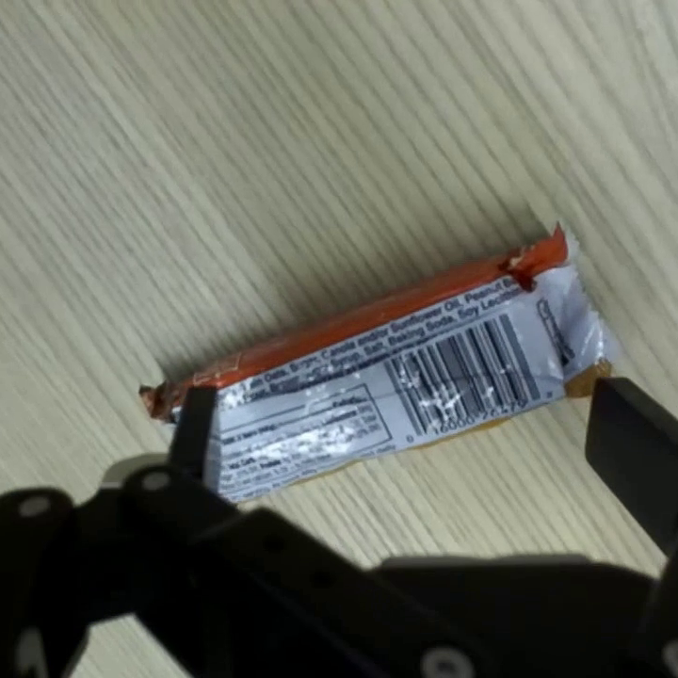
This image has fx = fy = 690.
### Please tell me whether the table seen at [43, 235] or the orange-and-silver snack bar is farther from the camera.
The table

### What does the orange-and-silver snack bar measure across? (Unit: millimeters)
39 mm

